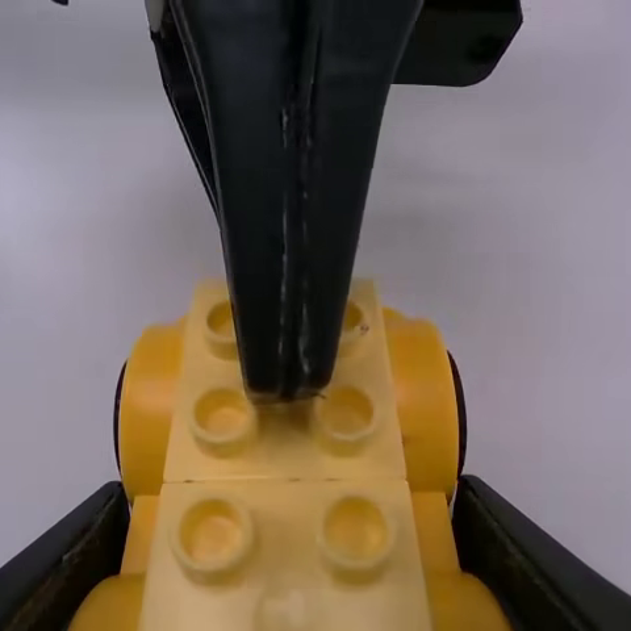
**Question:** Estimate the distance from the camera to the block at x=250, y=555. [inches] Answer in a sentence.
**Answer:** The range from the camera to the block at x=250, y=555 is 2 inches.

